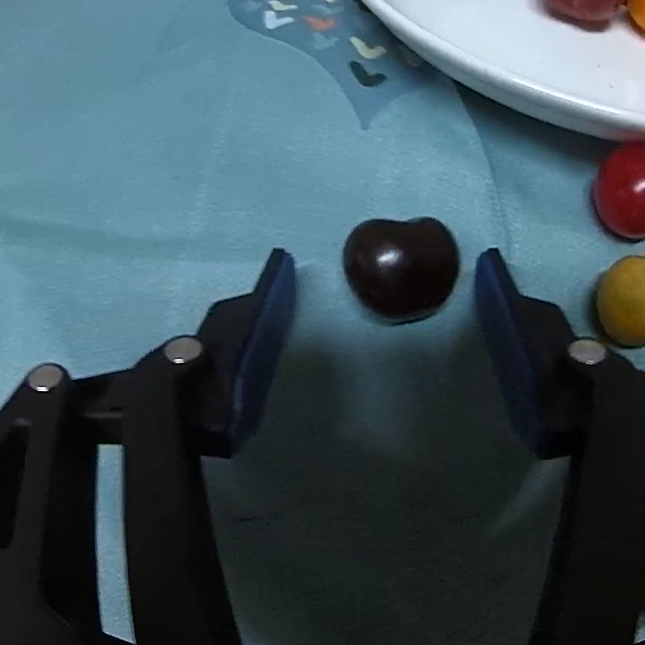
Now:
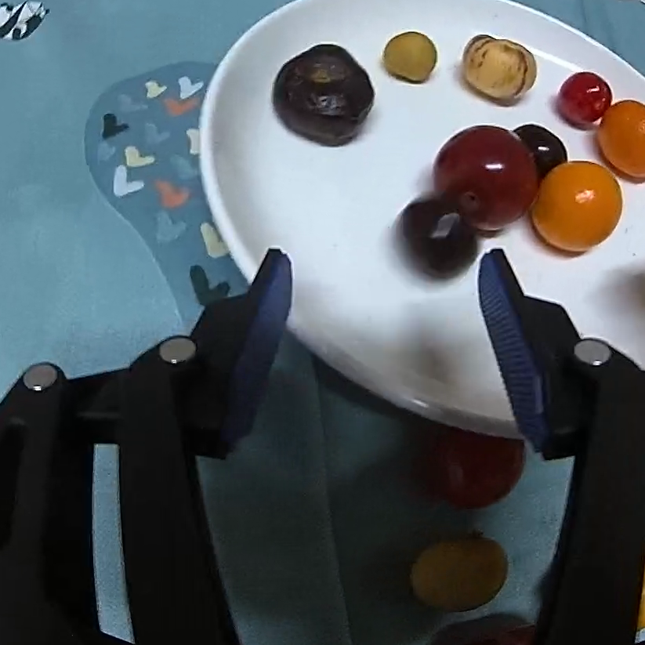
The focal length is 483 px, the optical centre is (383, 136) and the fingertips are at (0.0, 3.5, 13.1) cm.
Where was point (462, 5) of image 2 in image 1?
out of view
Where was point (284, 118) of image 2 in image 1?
out of view
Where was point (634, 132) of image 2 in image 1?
out of view
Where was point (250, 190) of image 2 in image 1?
[394, 1]
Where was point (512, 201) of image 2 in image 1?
out of view
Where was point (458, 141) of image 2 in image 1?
out of view
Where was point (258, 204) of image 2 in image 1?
[401, 10]
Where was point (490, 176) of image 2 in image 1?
out of view
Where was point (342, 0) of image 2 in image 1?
out of view
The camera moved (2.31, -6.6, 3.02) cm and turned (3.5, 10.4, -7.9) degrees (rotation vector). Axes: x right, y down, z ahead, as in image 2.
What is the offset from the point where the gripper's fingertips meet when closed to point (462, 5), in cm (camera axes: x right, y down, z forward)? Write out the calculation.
In image 1: out of view, so can't triangulate
Depth ~ 28.5 cm
Right of the camera ~ 4.9 cm
Down from the camera ~ -8.0 cm
From the fingertips = (right, down, depth) - fingertips = (4.9, -8.0, 28.5) - (0.0, 3.5, 13.1) = (4.9, -11.5, 15.4) cm
Between the fingers? no
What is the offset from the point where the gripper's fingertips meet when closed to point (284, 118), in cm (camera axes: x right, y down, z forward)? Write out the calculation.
In image 1: out of view, so can't triangulate
Depth ~ 20.6 cm
Right of the camera = (x - centre x) * depth / focal length = (284 - 383) * 20.6 / 483 = -4.2 cm
Down from the camera = (y - centre y) * depth / focal length = (118 - 136) * 20.6 / 483 = -0.8 cm
From the fingertips = (right, down, depth) - fingertips = (-4.2, -0.8, 20.6) - (0.0, 3.5, 13.1) = (-4.2, -4.3, 7.5) cm
Between the fingers? no
